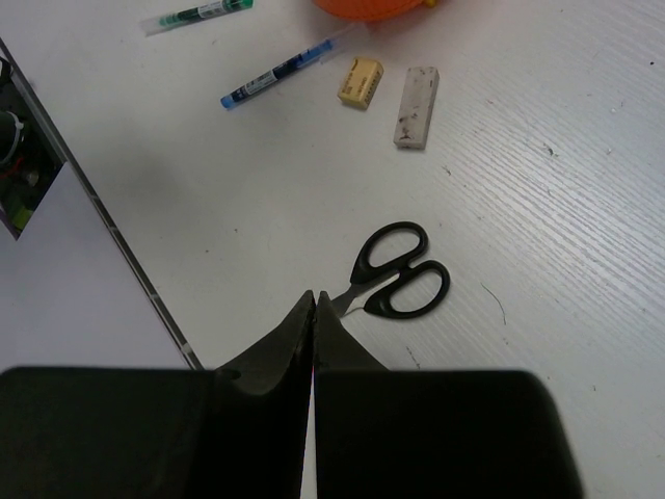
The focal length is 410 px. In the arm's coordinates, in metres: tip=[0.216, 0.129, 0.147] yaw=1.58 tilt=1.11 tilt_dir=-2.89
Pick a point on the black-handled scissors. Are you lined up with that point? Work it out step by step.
Black-handled scissors: at (395, 268)
Going straight down, the gripper lands at: (409, 312)
Offset right in the picture ≈ -0.009 m
Offset up in the picture ≈ 0.028 m
Picture right, in the arm's axes = (cos(yaw), sin(yaw)) = (cos(1.58), sin(1.58)) = (-0.009, 1.000)
Picture up, in the arm's axes = (-sin(yaw), cos(yaw)) = (-1.000, -0.009)
Move = offset right · picture right + offset up · picture up = -0.009 · (-0.009, 1.000) + 0.028 · (-1.000, -0.009) = (-0.028, -0.009) m
New position = tip + move = (0.216, 0.129) + (-0.028, -0.009) = (0.188, 0.120) m
Distance to move = √((-0.028)² + (-0.009)²) = 0.029 m
Lined up (within 0.02 m)? 0.029 ≥ 0.02, so no
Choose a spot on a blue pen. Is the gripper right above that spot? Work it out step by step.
Blue pen: at (278, 72)
Going straight down, the gripper lands at: (409, 312)
Offset right in the picture ≈ -0.103 m
Offset up in the picture ≈ 0.196 m
Picture right, in the arm's axes = (cos(yaw), sin(yaw)) = (cos(1.58), sin(1.58)) = (-0.009, 1.000)
Picture up, in the arm's axes = (-sin(yaw), cos(yaw)) = (-1.000, -0.009)
Move = offset right · picture right + offset up · picture up = -0.103 · (-0.009, 1.000) + 0.196 · (-1.000, -0.009) = (-0.195, -0.105) m
New position = tip + move = (0.216, 0.129) + (-0.195, -0.105) = (0.021, 0.024) m
Distance to move = √((-0.195)² + (-0.105)²) = 0.221 m
Lined up (within 0.02 m)? 0.221 ≥ 0.02, so no
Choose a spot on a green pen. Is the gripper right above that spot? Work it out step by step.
Green pen: at (197, 15)
Going straight down, the gripper lands at: (409, 312)
Offset right in the picture ≈ -0.199 m
Offset up in the picture ≈ 0.284 m
Picture right, in the arm's axes = (cos(yaw), sin(yaw)) = (cos(1.58), sin(1.58)) = (-0.009, 1.000)
Picture up, in the arm's axes = (-sin(yaw), cos(yaw)) = (-1.000, -0.009)
Move = offset right · picture right + offset up · picture up = -0.199 · (-0.009, 1.000) + 0.284 · (-1.000, -0.009) = (-0.282, -0.202) m
New position = tip + move = (0.216, 0.129) + (-0.282, -0.202) = (-0.066, -0.073) m
Distance to move = √((-0.282)² + (-0.202)²) = 0.347 m
Lined up (within 0.02 m)? 0.347 ≥ 0.02, so no
